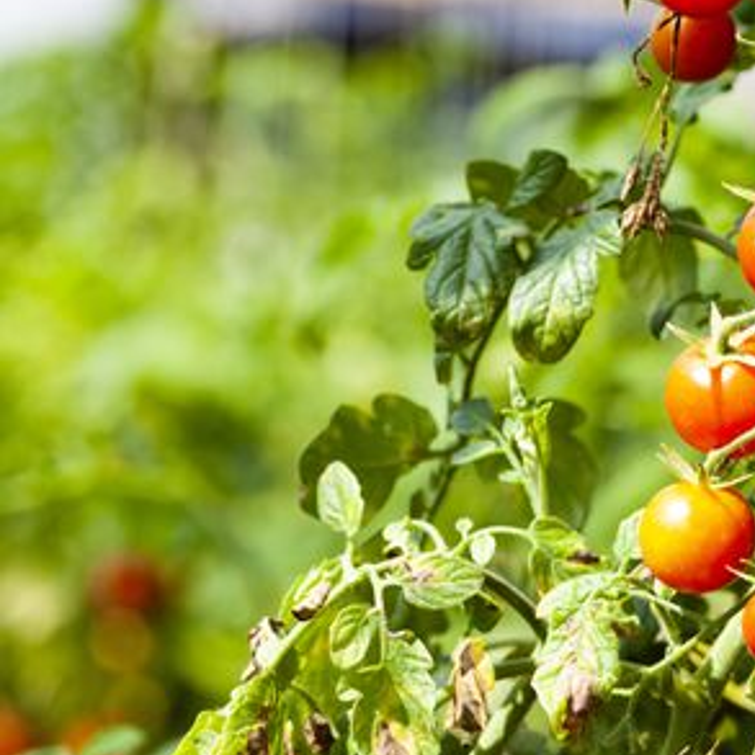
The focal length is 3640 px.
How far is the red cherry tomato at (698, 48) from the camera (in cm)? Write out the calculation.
Endpoints: (648, 48), (736, 48)
True span ≈ 2.5 cm
Apparent span = 736 - 648 = 88 px
Depth = focal length · true span / apparent span = 3640 · 2.5 / 88 = 103.4 cm
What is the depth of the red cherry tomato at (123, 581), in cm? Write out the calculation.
Endpoints: (90, 584), (165, 584)
True span ≈ 7.7 cm
Apparent span = 165 - 90 = 75 px
Depth = focal length · true span / apparent span = 3640 · 7.7 / 75 = 373.7 cm
